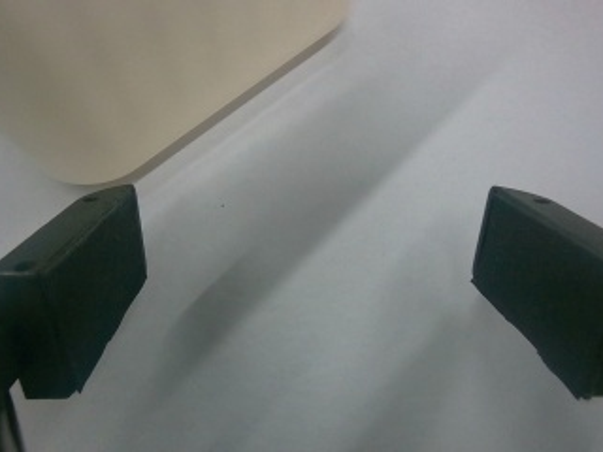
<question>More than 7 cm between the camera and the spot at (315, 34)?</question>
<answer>yep</answer>
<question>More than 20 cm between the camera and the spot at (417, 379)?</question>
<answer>nope</answer>
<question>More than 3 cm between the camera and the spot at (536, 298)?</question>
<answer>yep</answer>
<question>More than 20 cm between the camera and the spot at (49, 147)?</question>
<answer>nope</answer>
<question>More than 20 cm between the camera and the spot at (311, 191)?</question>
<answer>nope</answer>
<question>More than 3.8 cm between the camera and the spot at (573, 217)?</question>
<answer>yep</answer>
